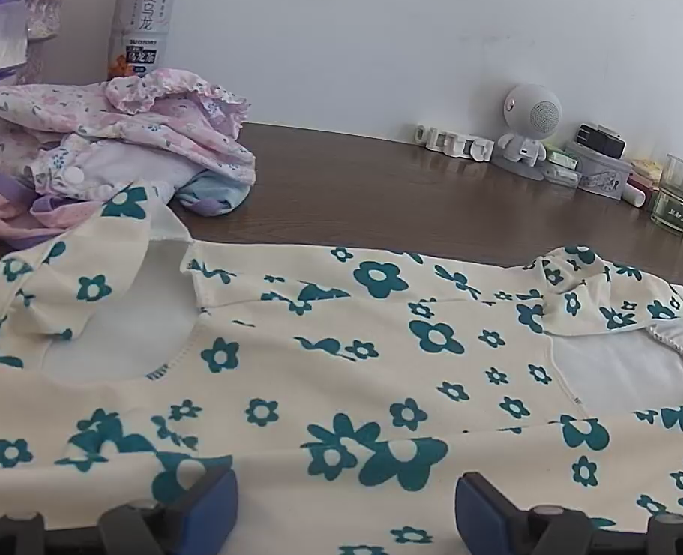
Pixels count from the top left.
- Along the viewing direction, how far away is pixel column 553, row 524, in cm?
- 8.7 centimeters.
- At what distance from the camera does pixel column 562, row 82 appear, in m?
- 0.785 meters.
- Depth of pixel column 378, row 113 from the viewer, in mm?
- 725 millimeters.
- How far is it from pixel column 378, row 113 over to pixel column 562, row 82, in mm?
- 309 millimeters.
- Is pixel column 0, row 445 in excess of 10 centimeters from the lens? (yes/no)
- Yes.
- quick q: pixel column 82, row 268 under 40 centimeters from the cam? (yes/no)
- Yes.
